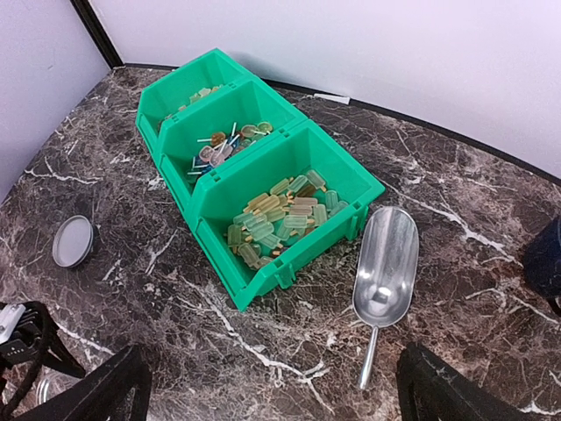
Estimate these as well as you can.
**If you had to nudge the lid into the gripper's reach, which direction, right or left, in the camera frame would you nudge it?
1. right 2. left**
1

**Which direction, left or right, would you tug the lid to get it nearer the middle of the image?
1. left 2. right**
2

